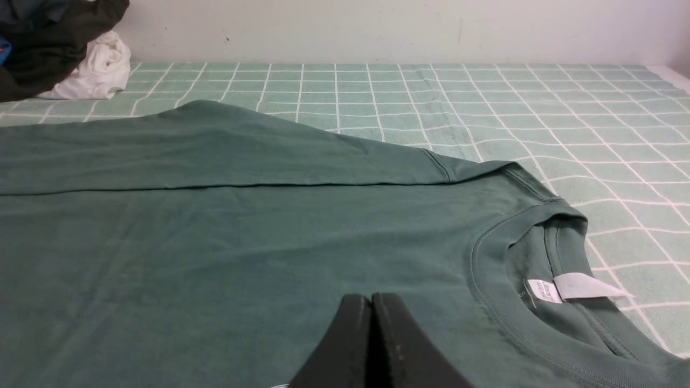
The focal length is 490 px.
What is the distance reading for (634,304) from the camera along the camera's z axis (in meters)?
0.34

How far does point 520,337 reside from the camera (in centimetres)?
31.0

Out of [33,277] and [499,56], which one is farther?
[499,56]

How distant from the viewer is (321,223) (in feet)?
1.33

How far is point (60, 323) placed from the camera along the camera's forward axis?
1.023 ft

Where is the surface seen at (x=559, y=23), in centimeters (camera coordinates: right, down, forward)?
(30.7, -26.9, 73.8)

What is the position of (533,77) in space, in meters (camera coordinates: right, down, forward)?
(0.261, -0.184, 0.719)

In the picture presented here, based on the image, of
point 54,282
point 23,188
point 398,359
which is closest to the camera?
point 398,359

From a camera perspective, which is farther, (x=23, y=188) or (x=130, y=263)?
(x=23, y=188)

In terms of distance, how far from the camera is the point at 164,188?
437 millimetres

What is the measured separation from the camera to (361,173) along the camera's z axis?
47.3 cm

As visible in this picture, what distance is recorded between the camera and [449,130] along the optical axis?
56.3cm

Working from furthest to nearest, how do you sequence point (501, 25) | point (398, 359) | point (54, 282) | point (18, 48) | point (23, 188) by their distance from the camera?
point (501, 25)
point (18, 48)
point (23, 188)
point (54, 282)
point (398, 359)

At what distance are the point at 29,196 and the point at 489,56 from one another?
63.7cm

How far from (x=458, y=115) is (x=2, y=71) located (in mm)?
565

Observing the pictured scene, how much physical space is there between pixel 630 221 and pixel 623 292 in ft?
0.35

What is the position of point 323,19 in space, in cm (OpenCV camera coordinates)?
(-4.6, -26.9, 71.7)

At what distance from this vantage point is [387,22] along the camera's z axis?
0.72 metres

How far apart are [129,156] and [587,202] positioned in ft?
1.42

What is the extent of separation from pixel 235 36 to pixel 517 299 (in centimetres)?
57.7

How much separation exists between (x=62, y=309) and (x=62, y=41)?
1.451 feet

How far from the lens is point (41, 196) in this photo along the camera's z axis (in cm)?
42.1
